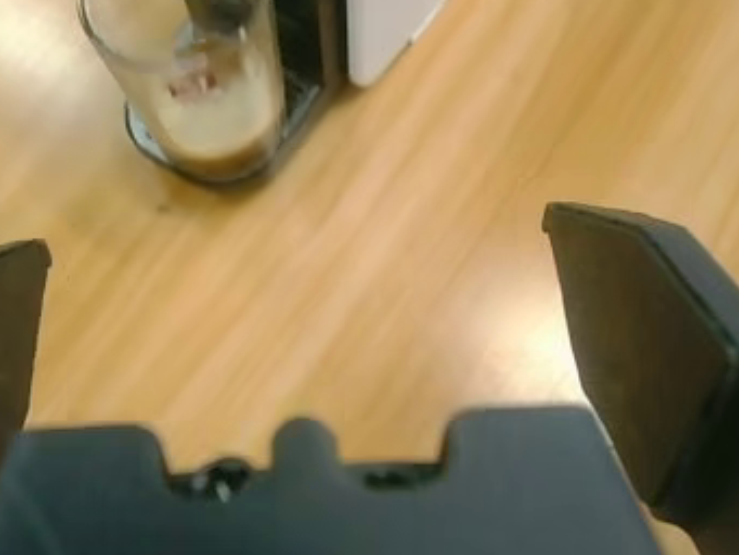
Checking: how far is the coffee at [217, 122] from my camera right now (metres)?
about 0.261 m
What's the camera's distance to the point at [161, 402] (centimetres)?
about 28.6 cm
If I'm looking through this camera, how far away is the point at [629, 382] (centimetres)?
about 9.8 cm
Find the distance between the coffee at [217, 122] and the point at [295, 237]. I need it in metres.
about 0.075 m
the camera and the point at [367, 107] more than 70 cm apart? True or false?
false
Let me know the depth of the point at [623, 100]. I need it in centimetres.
about 34.6 cm
